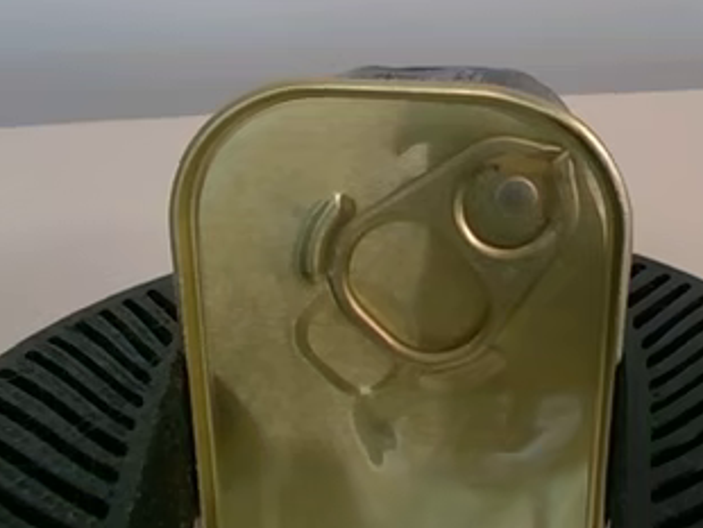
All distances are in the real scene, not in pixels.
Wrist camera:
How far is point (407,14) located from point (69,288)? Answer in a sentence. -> My estimate is 18.8 centimetres.
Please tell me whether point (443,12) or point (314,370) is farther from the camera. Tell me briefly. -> Looks like point (443,12).
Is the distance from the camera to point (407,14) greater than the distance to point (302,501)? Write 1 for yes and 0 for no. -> 1
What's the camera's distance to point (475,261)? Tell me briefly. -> Depth: 10.0 centimetres.
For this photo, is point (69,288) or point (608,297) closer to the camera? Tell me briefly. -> Point (608,297), I think.
